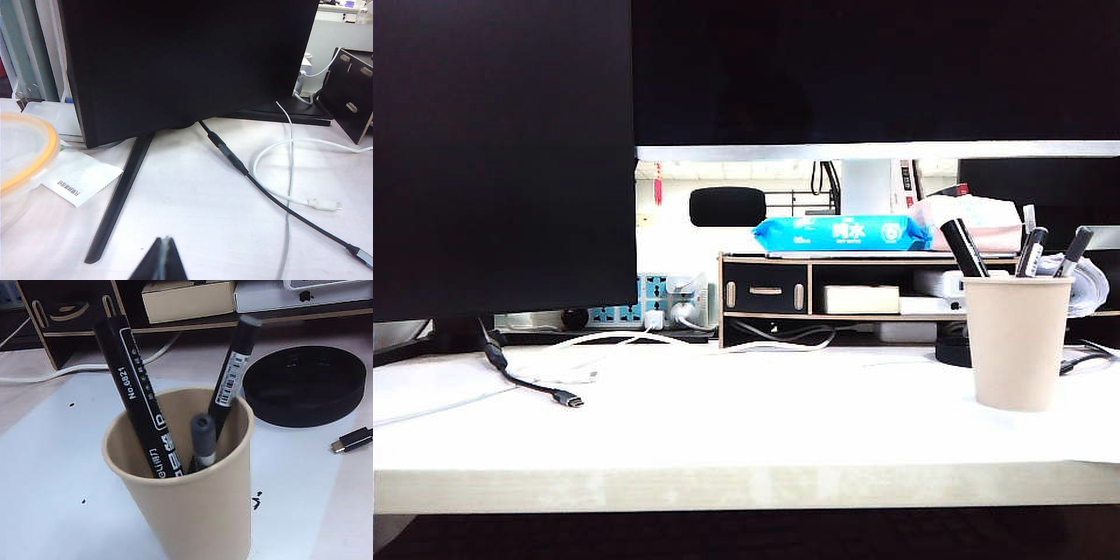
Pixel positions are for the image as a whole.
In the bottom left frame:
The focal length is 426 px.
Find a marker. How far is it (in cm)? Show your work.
Pixel: (131, 379)
Endpoints: (120, 395), (150, 383)
Apparent size = sqrt((150 - 120)**2 + (395 - 383)**2) = 32 px
Real size ~ 1.7 cm
Distance from the camera = focal length * real size / apparent size = 426 * 1.7 / 32 = 22.6 cm
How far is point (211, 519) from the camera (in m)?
0.207
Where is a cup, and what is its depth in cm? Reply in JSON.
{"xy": [187, 510], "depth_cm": 19.9}
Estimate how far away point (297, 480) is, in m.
0.294
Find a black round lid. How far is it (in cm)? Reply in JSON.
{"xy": [303, 382], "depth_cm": 37.2}
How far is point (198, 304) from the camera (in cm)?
41.7
